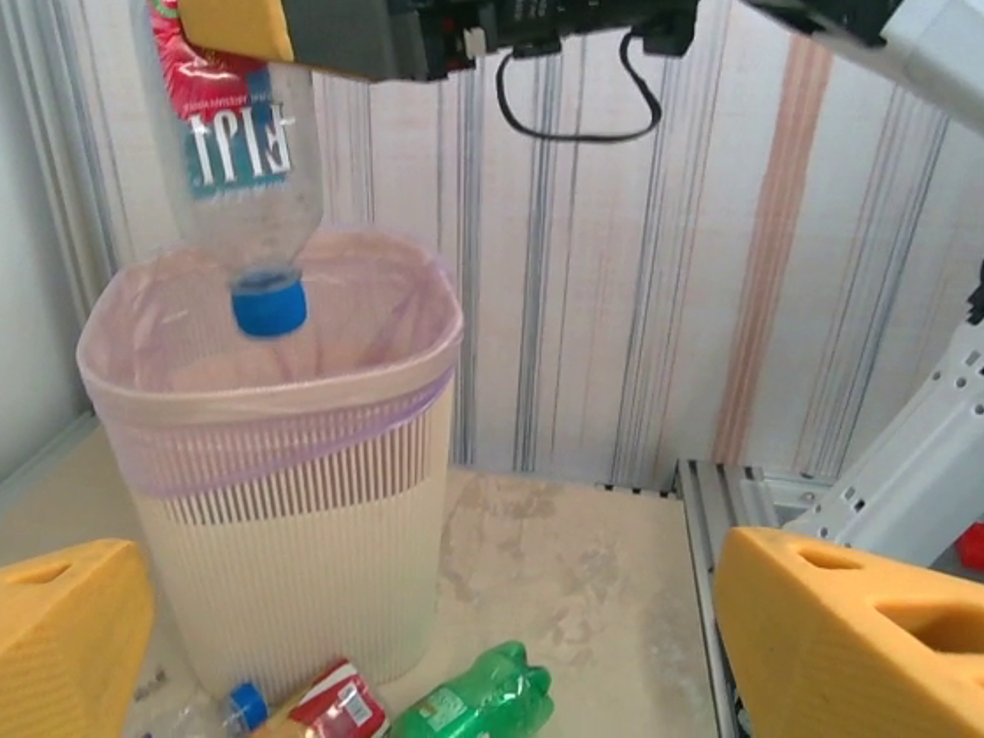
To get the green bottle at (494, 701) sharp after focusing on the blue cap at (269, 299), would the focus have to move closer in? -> no
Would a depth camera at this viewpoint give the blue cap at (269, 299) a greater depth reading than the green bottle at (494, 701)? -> no
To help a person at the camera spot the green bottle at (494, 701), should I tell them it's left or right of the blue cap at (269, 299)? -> right
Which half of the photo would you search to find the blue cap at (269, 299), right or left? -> left
